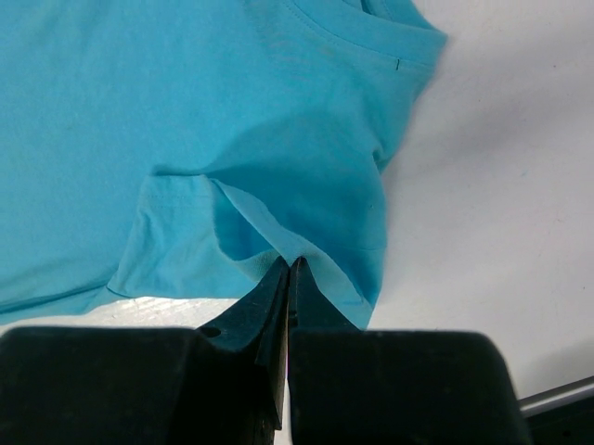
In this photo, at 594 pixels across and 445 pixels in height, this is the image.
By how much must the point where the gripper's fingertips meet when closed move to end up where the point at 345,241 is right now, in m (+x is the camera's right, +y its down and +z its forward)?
(0.031, -0.005, 0.079)

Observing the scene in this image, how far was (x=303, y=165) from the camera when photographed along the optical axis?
224mm

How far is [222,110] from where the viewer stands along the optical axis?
217 mm

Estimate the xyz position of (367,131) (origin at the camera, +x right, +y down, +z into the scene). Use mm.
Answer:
(36, -52, 210)

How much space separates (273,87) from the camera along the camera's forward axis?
0.698 feet

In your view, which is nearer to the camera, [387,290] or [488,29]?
[488,29]

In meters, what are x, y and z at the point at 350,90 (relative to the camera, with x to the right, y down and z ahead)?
(0.026, -0.074, 0.206)

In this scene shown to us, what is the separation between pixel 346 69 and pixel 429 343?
0.648ft

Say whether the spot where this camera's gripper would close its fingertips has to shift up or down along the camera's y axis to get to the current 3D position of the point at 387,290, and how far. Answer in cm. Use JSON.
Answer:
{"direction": "down", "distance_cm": 3.0}

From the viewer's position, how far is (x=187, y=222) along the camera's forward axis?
22.8 centimetres

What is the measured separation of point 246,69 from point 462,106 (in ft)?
0.431

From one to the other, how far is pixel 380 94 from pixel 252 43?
78mm

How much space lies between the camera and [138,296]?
248 mm

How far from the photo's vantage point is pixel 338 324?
0.266 ft

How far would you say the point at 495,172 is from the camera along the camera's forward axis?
0.232 meters

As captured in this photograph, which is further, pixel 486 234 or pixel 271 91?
pixel 486 234

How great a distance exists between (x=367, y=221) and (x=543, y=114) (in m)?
0.127

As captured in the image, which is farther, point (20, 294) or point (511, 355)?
point (511, 355)

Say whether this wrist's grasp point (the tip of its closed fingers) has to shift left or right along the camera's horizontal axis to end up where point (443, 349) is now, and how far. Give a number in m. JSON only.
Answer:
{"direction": "right", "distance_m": 0.018}

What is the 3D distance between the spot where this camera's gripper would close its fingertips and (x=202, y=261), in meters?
0.098

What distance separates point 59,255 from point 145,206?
0.071m

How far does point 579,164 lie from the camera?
0.231 meters

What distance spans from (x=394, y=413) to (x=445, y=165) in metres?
0.223

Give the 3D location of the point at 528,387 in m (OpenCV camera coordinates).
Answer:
(0.173, 0.129, 0.278)

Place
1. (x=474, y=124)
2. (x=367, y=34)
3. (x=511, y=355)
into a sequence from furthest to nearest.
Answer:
(x=511, y=355) → (x=474, y=124) → (x=367, y=34)

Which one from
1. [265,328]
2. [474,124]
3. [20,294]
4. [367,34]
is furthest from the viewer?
[20,294]

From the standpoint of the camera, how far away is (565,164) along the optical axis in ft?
0.758
